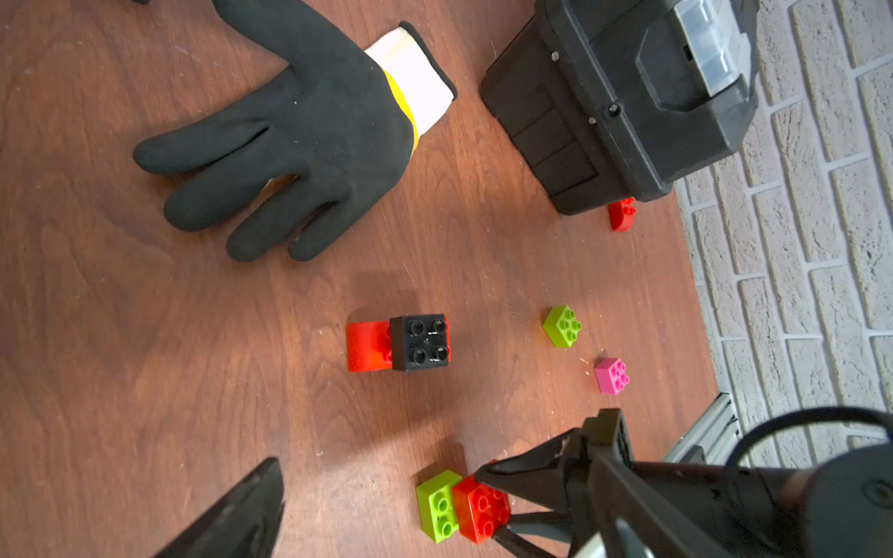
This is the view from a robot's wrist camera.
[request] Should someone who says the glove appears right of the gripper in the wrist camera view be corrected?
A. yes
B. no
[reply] A
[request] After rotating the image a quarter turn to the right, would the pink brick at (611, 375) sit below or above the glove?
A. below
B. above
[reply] A
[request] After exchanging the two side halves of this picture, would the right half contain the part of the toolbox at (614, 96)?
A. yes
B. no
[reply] B
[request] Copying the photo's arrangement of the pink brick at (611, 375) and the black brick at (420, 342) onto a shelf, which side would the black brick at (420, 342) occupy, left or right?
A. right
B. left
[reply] B
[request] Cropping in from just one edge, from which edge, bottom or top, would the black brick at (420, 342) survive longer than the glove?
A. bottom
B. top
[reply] B
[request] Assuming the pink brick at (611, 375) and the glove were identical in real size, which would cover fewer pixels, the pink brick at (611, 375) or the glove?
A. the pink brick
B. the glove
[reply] A
